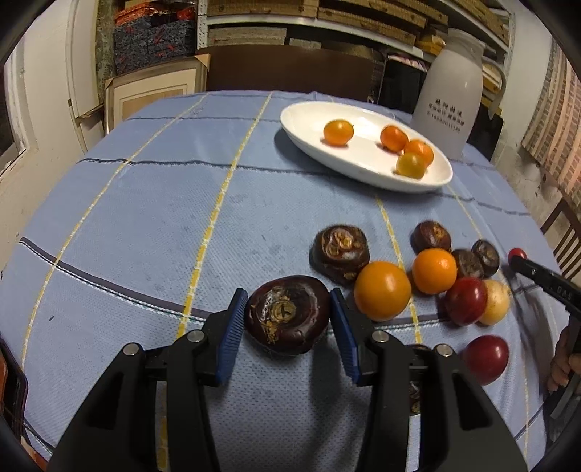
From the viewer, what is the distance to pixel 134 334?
0.109m

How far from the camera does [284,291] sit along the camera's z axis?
11.0 centimetres

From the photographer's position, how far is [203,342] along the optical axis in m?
0.073

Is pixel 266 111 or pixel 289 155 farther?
pixel 266 111

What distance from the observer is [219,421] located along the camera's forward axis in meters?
0.085

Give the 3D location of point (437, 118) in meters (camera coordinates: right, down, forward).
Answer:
(0.299, -0.240, 0.321)

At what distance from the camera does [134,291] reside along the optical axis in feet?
0.420

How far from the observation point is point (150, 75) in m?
0.752

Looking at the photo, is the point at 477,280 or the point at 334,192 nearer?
the point at 477,280

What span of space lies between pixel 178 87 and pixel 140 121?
754 mm

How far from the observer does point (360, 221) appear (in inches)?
7.65

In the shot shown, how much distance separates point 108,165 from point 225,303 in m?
0.270

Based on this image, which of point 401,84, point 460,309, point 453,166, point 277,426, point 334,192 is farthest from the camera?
point 401,84

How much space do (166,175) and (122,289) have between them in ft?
0.461

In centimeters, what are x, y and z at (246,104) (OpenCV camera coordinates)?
(-8.7, -28.3, 40.2)

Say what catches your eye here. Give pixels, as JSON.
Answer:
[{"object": "large dark water chestnut", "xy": [287, 320]}]

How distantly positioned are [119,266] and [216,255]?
0.271 ft

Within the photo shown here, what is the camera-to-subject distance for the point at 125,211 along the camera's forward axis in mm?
175
